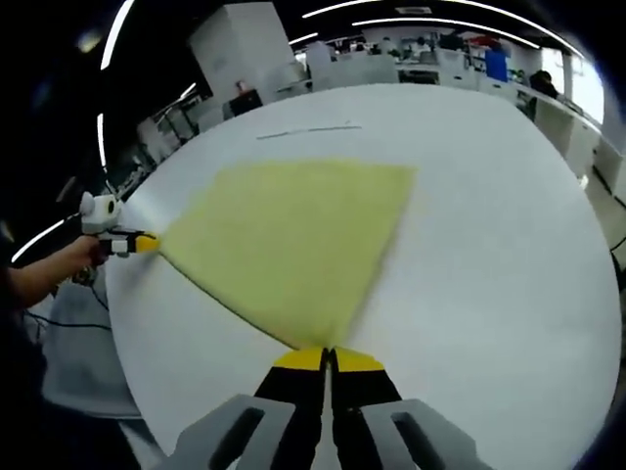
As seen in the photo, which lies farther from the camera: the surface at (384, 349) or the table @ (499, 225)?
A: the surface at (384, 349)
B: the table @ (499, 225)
B
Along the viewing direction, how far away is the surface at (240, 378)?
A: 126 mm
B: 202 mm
A
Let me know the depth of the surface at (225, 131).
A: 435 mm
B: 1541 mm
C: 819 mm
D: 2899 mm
C
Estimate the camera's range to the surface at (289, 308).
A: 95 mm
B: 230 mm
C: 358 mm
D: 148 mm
D
